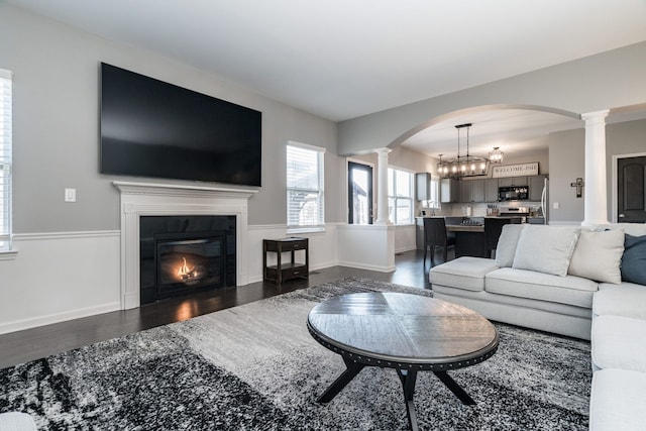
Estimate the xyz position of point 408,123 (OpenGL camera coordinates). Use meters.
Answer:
(1.36, 1.46, -4.89)

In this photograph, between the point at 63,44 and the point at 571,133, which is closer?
the point at 63,44

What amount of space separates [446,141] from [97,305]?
7.27 meters

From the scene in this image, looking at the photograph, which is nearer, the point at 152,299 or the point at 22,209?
the point at 22,209

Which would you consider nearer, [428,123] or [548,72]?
[548,72]

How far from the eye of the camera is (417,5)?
2.63 meters

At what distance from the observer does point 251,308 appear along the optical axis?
10.6ft

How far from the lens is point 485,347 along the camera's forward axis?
4.32ft

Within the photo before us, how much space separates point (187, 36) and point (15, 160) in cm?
189

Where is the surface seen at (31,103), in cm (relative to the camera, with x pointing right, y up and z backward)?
(-258, 99, -273)

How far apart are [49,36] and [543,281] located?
15.9 feet

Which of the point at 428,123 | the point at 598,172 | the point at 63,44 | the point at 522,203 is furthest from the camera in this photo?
the point at 522,203

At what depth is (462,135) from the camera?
267 inches

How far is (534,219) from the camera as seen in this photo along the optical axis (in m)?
6.95

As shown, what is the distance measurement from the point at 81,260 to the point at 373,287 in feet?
10.7

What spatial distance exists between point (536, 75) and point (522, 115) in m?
1.83

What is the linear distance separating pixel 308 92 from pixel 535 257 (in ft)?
11.5

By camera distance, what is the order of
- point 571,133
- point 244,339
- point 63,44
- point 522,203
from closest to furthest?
point 244,339
point 63,44
point 571,133
point 522,203

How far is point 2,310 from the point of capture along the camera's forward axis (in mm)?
2588

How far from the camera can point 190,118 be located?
12.2ft

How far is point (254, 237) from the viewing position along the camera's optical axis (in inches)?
179

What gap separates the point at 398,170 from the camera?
7906mm

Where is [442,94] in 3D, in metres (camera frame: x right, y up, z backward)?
(1.74, 1.77, -4.48)
